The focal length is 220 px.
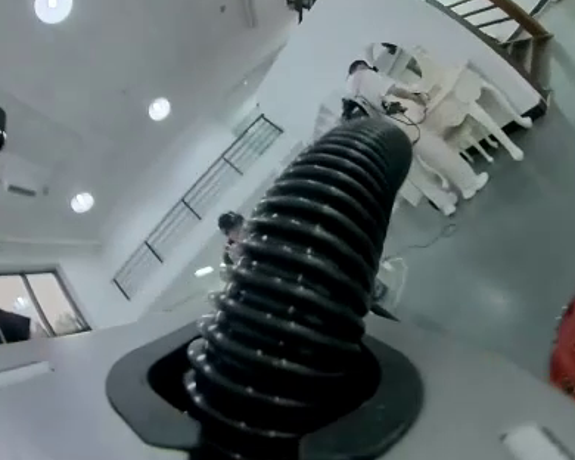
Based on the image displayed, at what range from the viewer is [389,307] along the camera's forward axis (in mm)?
1809

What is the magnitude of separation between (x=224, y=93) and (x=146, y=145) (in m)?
2.786

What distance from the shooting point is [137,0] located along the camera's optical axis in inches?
97.39

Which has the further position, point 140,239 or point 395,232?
point 140,239

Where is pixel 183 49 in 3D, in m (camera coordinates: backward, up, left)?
(-4.163, 4.548, 2.622)

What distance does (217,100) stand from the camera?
570.5 centimetres

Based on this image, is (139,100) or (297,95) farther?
(139,100)

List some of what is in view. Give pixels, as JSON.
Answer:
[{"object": "hose", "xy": [304, 264]}]

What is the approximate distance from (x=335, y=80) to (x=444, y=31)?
1500mm

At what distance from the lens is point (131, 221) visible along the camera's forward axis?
547.7 cm

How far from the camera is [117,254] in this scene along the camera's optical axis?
5438mm

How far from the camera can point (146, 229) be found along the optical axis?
214.14 inches

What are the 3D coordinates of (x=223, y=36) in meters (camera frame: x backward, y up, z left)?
(-4.701, 5.453, 1.755)

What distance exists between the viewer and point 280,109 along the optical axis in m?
4.237

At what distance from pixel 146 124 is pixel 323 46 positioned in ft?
17.010

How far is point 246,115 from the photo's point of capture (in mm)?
5791

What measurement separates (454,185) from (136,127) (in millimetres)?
6693

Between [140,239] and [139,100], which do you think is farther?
[140,239]
